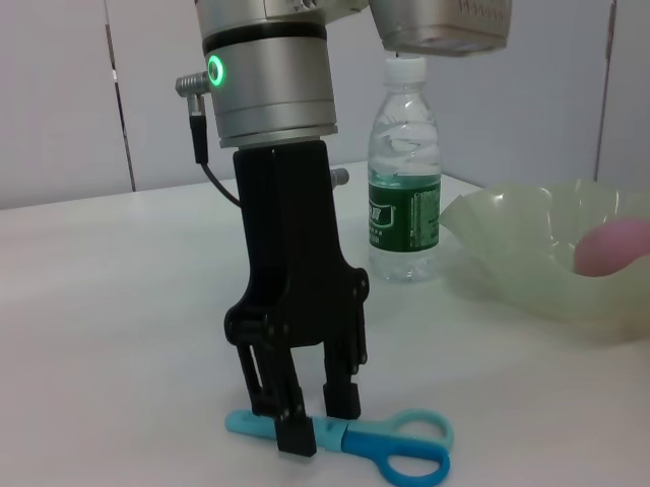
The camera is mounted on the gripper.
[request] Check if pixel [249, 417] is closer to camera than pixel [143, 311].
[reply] Yes
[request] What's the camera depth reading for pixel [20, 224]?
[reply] I'd say 70.0 cm.
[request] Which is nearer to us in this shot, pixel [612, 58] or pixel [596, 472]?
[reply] Pixel [596, 472] is closest.
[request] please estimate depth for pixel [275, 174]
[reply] The depth is 26.6 cm.
